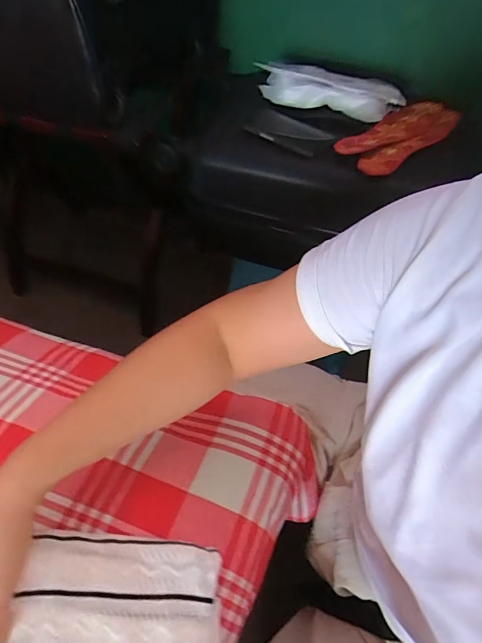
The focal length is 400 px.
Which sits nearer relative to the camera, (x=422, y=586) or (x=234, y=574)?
(x=422, y=586)

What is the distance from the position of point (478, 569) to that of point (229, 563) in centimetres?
21.4

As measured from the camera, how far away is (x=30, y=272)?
1.147 meters

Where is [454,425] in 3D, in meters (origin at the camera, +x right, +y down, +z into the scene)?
(0.138, 0.067, 0.260)

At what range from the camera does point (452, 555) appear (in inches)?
10.65

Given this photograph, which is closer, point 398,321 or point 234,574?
point 398,321

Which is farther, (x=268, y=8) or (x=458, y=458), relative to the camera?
(x=268, y=8)

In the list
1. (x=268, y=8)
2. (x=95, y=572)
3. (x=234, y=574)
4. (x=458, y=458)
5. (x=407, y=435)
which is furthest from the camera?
(x=268, y=8)

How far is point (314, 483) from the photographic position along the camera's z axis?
1.692 ft

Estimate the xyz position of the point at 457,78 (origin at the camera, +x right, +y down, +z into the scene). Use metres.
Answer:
(0.405, -0.454, 0.752)

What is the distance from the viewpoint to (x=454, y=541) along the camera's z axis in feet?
0.879

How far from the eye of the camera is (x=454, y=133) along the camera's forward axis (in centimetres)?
64.6

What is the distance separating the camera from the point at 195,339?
373mm

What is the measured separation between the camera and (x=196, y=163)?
0.693m

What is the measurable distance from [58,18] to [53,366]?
452mm

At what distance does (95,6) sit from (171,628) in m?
0.723

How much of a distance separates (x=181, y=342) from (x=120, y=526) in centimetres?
17.9

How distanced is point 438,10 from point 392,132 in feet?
0.807

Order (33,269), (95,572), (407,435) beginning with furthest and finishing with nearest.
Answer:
(33,269)
(95,572)
(407,435)

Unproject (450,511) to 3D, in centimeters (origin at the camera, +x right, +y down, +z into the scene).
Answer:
(14.0, 12.8, 26.9)

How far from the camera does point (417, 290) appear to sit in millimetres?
258

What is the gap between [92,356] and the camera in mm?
549

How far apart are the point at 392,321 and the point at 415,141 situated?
52.6 centimetres
